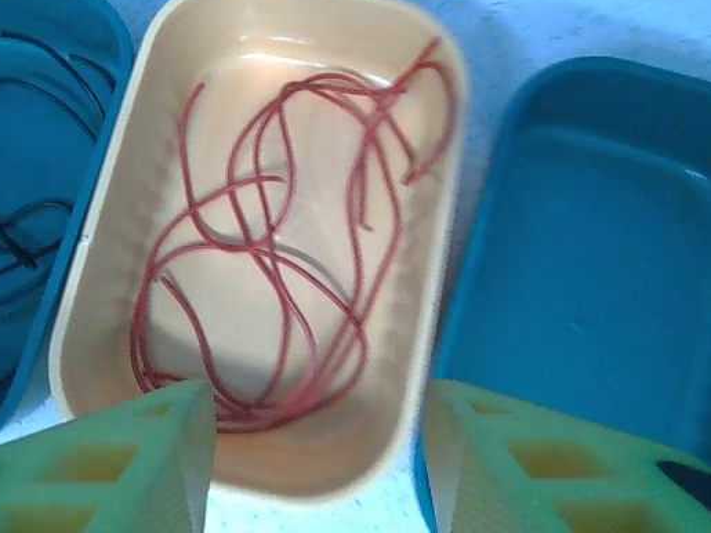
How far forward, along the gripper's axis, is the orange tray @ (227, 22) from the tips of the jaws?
around 24.6 cm

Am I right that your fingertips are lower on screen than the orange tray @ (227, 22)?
yes

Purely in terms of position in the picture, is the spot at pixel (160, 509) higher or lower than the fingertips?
lower

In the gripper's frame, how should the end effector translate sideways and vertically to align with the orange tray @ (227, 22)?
4.9 cm to the left and 3.1 cm up

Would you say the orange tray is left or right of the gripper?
left

